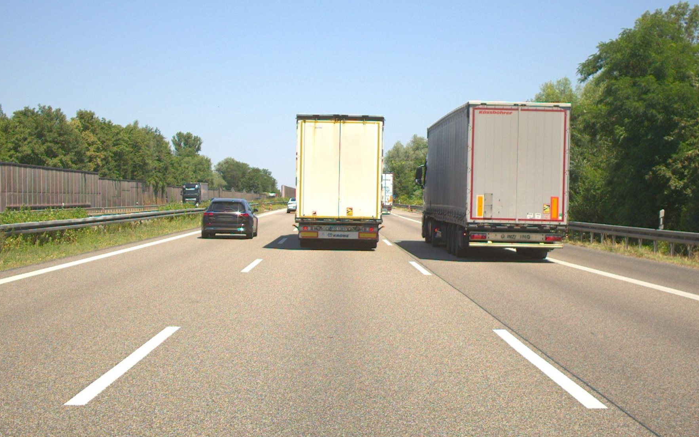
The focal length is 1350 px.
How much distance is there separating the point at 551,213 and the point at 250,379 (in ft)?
72.5

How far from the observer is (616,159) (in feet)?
193

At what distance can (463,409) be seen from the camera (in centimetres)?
988

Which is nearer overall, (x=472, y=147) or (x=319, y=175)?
(x=472, y=147)

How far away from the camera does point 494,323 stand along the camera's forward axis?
16.6 meters

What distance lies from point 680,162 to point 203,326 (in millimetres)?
37647

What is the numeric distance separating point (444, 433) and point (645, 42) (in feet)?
148

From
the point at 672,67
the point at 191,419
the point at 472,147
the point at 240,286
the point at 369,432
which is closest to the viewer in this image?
the point at 369,432

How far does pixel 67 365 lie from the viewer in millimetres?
12179

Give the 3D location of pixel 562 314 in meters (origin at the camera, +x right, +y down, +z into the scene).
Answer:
(2.85, 1.28, 18.14)

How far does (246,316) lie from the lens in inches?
683

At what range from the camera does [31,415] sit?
9.45 meters

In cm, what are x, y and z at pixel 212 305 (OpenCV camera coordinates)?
(-190, 120, 1889)

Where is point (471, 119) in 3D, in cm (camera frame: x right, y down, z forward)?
(327, -264, 3646)

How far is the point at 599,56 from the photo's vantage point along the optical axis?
53899mm

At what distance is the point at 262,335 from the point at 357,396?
467 cm

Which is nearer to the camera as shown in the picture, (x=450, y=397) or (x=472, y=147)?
(x=450, y=397)

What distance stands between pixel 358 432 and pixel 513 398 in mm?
2060

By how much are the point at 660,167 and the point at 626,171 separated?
148 cm

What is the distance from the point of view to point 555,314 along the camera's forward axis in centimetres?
1797

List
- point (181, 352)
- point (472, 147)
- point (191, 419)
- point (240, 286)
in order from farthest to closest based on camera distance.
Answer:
point (472, 147) → point (240, 286) → point (181, 352) → point (191, 419)

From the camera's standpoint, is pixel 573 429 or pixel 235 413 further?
pixel 235 413

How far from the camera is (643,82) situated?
51.1 m
